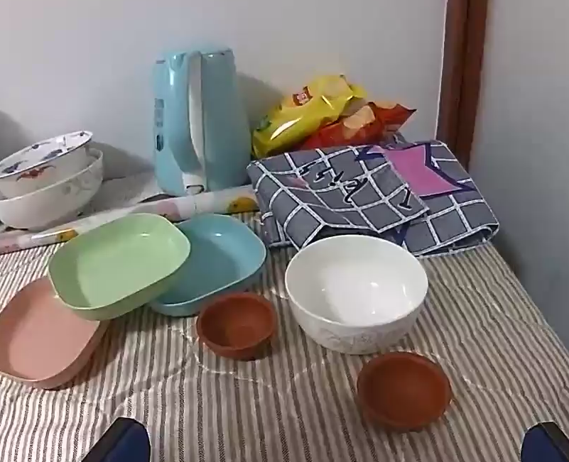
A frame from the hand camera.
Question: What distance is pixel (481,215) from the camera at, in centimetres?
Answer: 47.0 cm

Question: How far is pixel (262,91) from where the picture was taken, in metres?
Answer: 0.702 m

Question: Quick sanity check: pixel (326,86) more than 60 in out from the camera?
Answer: no

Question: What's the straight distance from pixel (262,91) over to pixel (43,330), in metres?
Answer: 0.491 m

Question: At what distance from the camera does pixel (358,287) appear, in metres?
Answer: 0.407 m

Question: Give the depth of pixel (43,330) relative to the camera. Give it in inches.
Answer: 16.2 in

